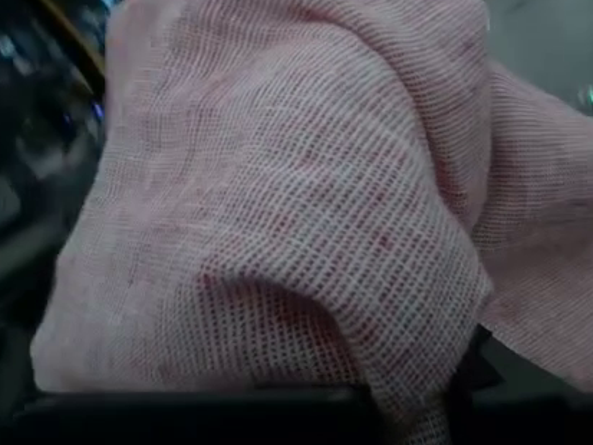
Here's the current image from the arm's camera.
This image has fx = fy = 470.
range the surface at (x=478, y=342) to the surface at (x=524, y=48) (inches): 123.1
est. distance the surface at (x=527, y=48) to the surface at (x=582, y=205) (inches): 119.9
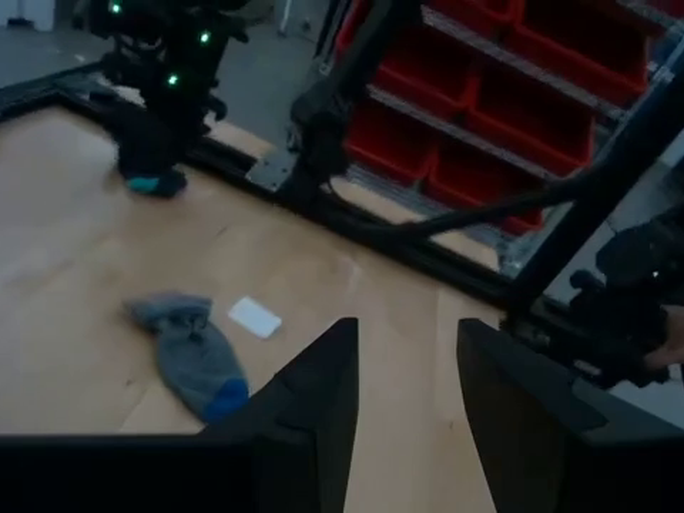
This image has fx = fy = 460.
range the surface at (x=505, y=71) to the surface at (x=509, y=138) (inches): 10.9
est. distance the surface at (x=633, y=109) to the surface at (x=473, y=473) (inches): 72.9
